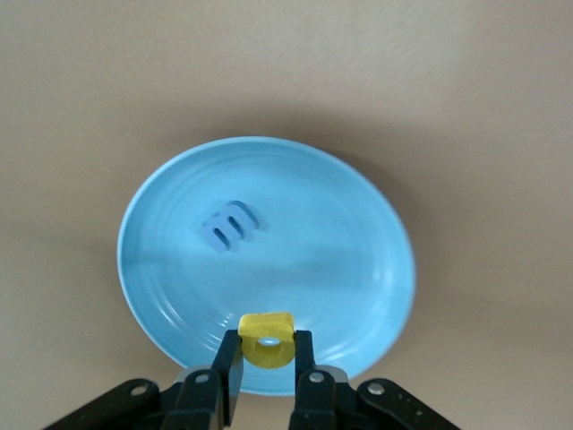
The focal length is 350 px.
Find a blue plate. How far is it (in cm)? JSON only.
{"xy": [327, 259], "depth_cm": 24.2}
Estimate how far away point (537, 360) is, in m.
0.265
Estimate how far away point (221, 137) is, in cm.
22.3
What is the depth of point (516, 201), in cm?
22.1
